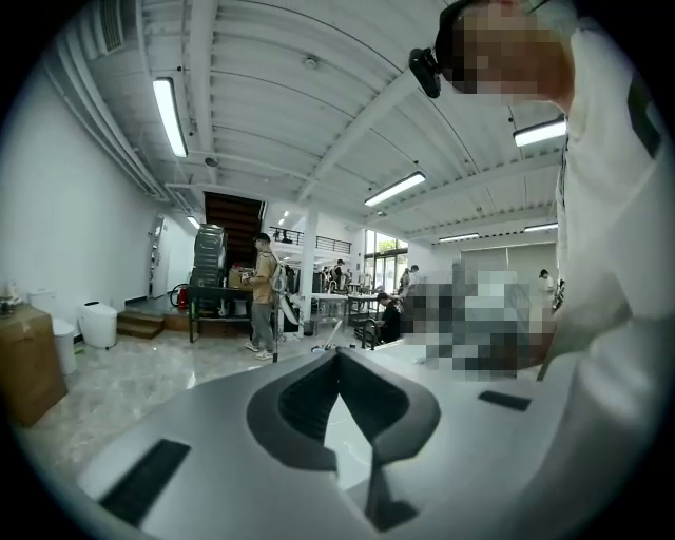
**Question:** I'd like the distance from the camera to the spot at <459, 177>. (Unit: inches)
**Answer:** 83 inches

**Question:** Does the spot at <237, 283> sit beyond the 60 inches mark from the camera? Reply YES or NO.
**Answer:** YES

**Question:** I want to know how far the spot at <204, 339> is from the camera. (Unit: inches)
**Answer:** 80 inches

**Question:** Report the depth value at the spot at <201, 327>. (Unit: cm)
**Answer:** 218 centimetres

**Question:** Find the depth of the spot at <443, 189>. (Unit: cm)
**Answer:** 241 centimetres

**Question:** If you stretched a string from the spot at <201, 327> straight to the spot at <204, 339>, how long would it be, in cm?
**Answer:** 27 centimetres

